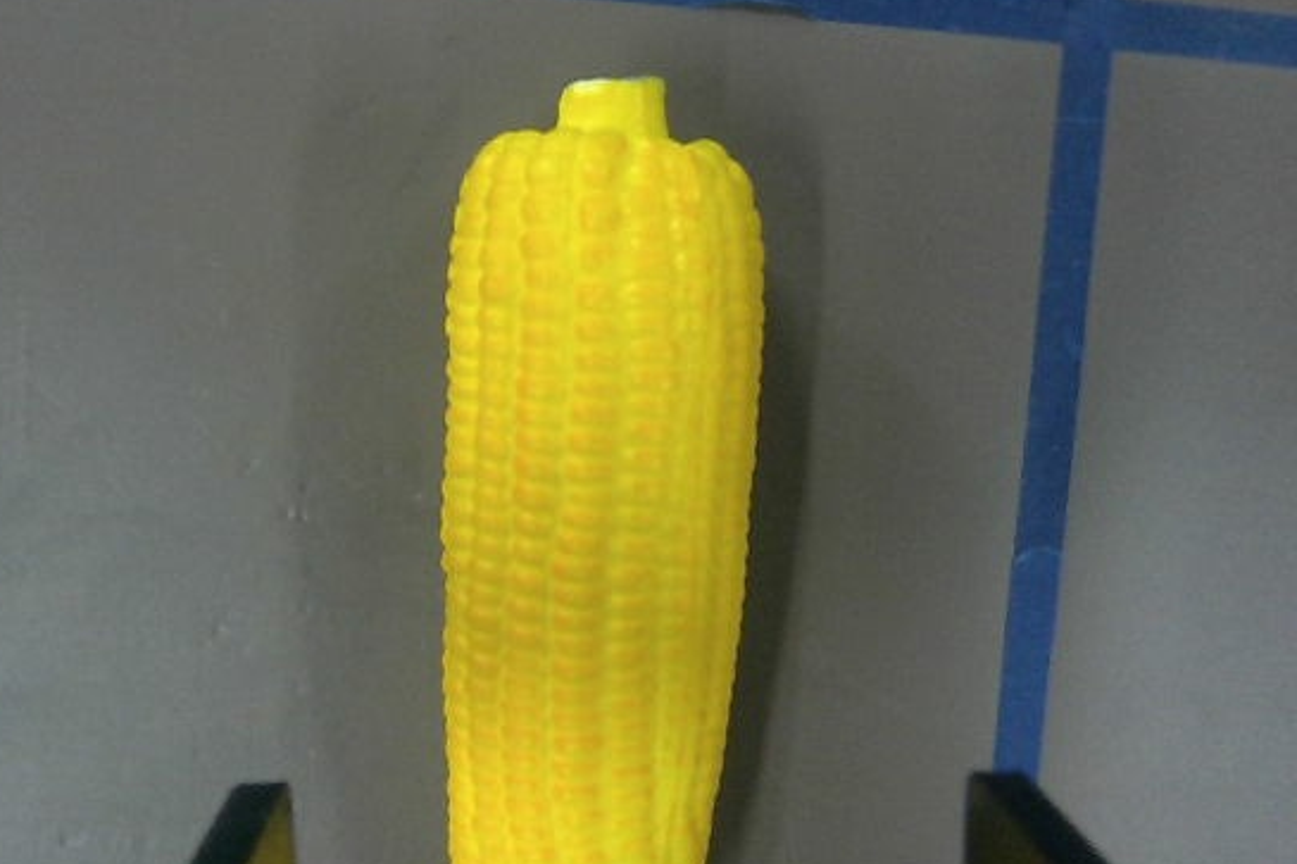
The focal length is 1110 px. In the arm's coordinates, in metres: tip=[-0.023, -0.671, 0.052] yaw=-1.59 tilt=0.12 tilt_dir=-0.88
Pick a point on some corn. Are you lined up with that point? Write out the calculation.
Corn: pixel (608, 246)
Spot straight below the gripper: (613, 783)
Gap right in the picture ≈ -0.001 m
Gap up in the picture ≈ 0.080 m
Picture right, in the arm's axes = (cos(yaw), sin(yaw)) = (cos(-1.59), sin(-1.59)) = (-0.019, -1.000)
Picture up, in the arm's axes = (-sin(yaw), cos(yaw)) = (1.000, -0.019)
Move = gap right × picture right + gap up × picture up = -0.001 × (-0.019, -1.000) + 0.080 × (1.000, -0.019) = (0.080, -0.001) m
Target = tip + move = (-0.023, -0.671) + (0.080, -0.001) = (0.057, -0.672) m
Length of the move = √(0.080² + (-0.001)²) = 0.080 m
Lined up (within 0.02 m)? 0.080 ≥ 0.02, so no
